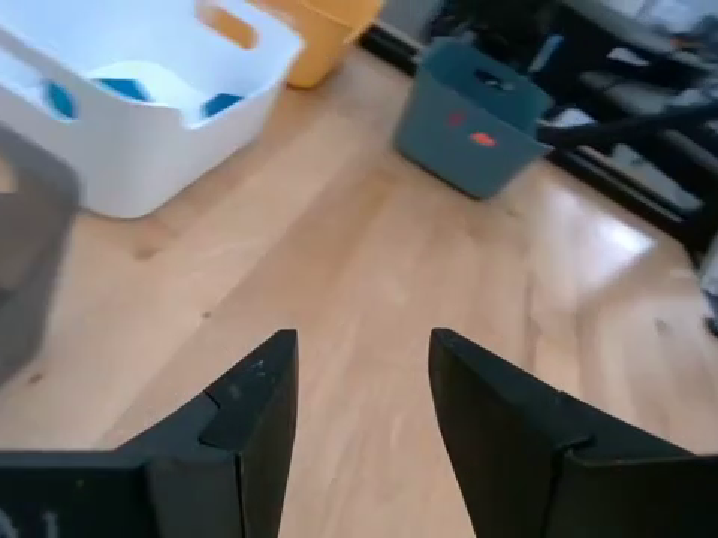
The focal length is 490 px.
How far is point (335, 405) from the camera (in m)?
0.248
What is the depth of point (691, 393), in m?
0.398
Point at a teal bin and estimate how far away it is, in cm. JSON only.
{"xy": [476, 109], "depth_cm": 42.0}
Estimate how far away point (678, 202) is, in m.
0.689
